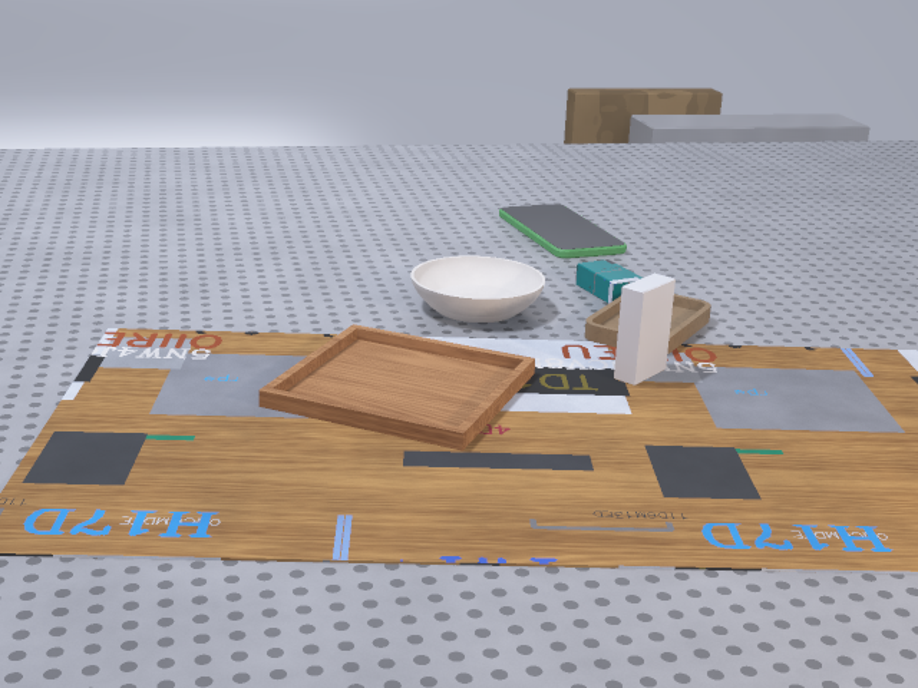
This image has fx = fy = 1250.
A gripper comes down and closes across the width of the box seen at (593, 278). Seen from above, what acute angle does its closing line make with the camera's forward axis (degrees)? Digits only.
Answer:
63
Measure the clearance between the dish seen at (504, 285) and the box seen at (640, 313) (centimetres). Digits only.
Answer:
10.3
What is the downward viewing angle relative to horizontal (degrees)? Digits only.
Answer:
22
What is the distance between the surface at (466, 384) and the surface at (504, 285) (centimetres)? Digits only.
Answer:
19.2
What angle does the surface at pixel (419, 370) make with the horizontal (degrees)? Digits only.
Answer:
0
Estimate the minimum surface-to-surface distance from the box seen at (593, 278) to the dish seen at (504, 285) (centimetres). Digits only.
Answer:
5.1
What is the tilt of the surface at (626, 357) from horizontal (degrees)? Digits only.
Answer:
90
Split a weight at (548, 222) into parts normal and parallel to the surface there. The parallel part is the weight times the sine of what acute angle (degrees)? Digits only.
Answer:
0
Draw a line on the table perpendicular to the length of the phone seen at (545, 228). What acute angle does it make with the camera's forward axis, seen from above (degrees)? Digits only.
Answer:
69
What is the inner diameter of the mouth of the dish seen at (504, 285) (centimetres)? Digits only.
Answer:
9.7
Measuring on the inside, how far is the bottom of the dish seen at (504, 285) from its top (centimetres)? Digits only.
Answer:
1.9
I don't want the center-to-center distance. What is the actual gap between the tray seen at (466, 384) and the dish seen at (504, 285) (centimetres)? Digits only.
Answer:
5.5
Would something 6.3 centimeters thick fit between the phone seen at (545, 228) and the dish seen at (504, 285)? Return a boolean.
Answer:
true
